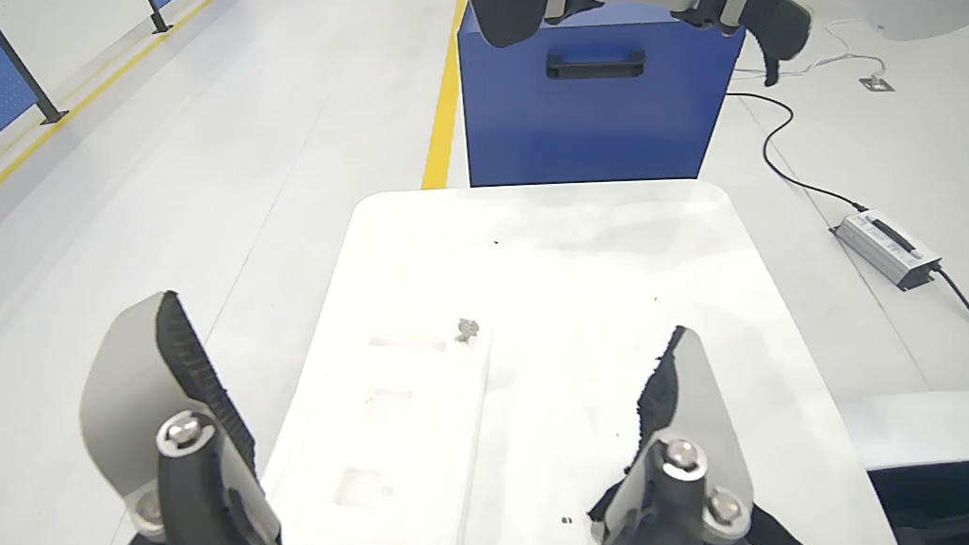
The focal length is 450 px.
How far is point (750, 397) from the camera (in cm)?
47.5
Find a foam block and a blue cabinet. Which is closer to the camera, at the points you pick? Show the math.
Foam block: pixel (392, 454), depth ~ 45.4 cm
Blue cabinet: pixel (590, 95), depth ~ 69.8 cm
Compare the depths: 45.4 < 69.8
Answer: foam block
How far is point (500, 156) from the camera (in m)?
0.801
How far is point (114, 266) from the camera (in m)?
1.731
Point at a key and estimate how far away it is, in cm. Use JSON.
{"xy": [468, 324], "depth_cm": 54.8}
